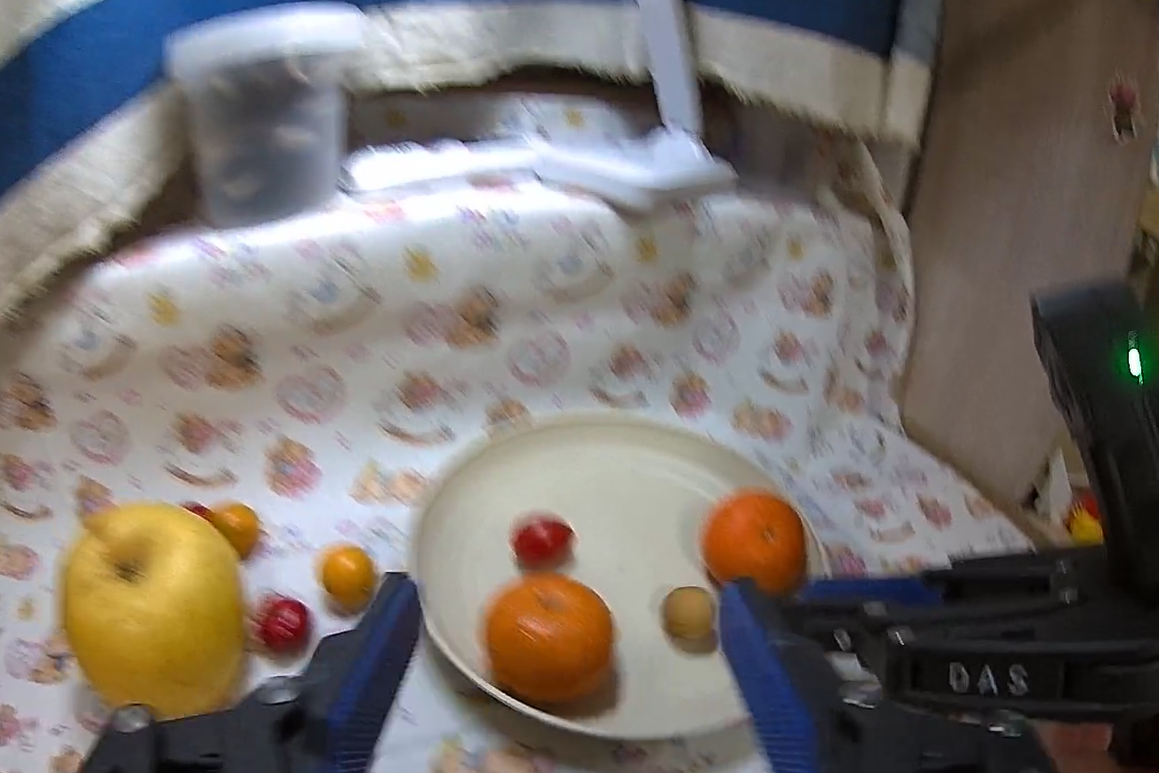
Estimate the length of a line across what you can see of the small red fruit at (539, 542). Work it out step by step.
Real size ≈ 2.9 cm
Edges: (514, 551), (572, 532)
Apparent size = sqrt((572 - 514)^2 + (551 - 532)^2) = 61 px
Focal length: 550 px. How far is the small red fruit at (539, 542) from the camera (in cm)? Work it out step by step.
Distance from the camera = focal length * real size / apparent size = 550 * 2.9 / 61 = 26.1 cm
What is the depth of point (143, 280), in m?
0.195
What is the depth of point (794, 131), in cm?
32.2
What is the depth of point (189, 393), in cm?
23.7
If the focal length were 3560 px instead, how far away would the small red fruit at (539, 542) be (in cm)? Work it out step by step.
Distance from the camera = focal length * real size / apparent size = 3560 * 2.9 / 61 = 169.2 cm
